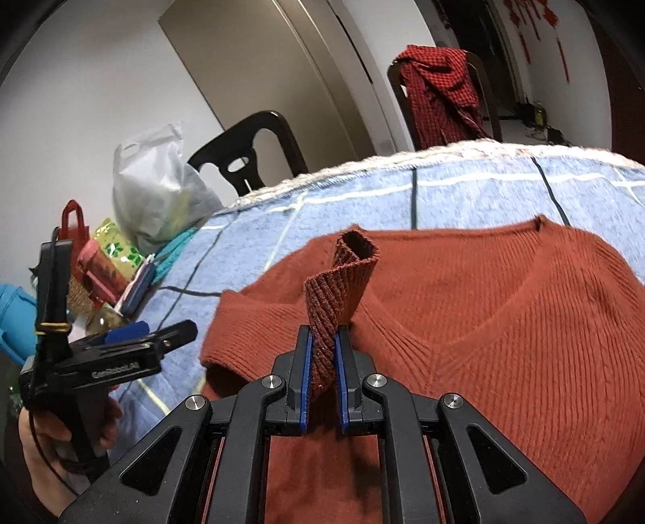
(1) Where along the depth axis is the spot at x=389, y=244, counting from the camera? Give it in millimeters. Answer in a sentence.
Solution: Its depth is about 223 mm.
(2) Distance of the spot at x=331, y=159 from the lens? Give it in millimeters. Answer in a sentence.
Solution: The spot at x=331, y=159 sits about 927 mm away.
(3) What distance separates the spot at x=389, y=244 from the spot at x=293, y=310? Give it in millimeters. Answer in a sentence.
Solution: The distance is about 108 mm.
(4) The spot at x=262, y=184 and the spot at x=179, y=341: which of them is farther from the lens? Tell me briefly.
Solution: The spot at x=262, y=184, I'd say.
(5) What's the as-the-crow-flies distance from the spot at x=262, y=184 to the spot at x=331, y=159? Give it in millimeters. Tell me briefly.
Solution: Just about 364 mm.
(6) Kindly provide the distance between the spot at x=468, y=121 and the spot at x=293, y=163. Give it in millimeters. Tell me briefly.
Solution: Roughly 665 mm in a straight line.
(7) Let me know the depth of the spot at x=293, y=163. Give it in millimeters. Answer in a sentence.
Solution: It's roughly 618 mm from the lens.
